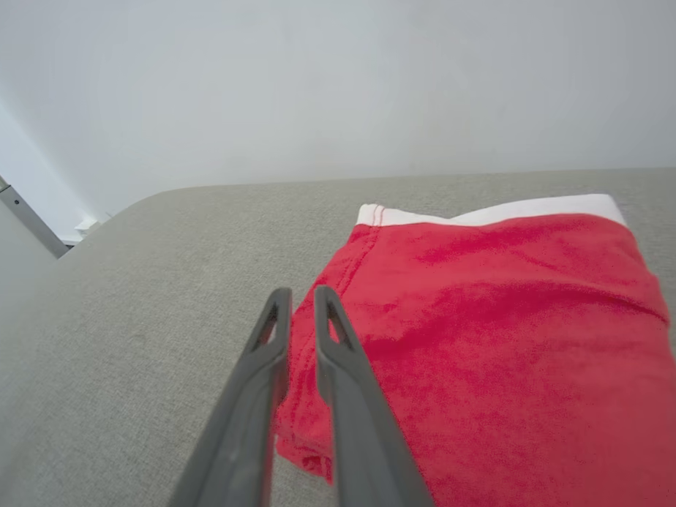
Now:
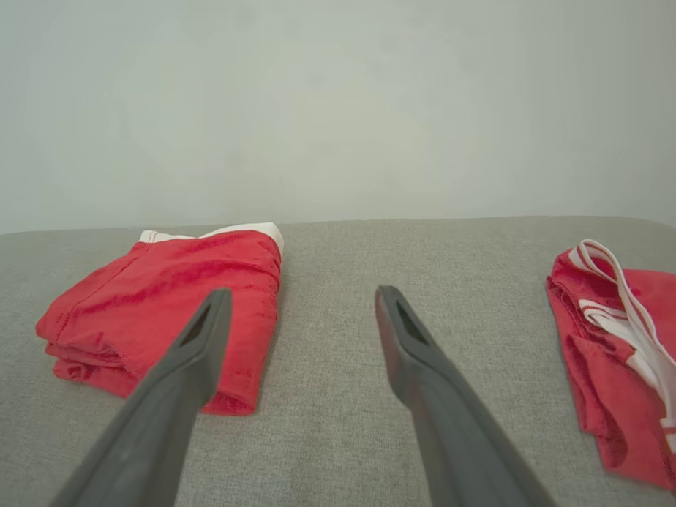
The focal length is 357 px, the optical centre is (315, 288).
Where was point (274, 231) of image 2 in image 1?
[617, 214]
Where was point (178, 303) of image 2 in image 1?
[481, 370]
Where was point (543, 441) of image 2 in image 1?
out of view
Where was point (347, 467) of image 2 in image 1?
out of view
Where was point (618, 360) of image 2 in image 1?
out of view
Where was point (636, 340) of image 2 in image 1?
out of view
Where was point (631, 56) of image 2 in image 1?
out of view
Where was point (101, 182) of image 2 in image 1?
[263, 123]
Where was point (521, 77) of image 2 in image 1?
out of view
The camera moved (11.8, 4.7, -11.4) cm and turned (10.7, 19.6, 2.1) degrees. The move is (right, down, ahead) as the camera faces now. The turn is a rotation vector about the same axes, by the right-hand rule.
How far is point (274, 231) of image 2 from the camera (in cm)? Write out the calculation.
Same point in image 1: (617, 214)
Lens distortion: too large to triangulate
Depth by eye ≈ 32.8 cm
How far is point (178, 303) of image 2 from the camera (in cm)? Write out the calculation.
Same point in image 1: (481, 370)
Lens distortion: small
With the camera's turn undone = (481, 370) rotated by (-10.7, -19.6, -2.1) degrees = (357, 429)
Shift in x = 357 - 178 = 179 px
Pixels from centre = 357 - 315 = 42 px
Depth = (focal length × move right - pixels from centre × move ahead) / shift = (357 × 11.8 - 42 × (-11.4)) / 179 = (4212.6 - (-478.8)) / 179 = 4691.4 / 179 = 26.2 cm
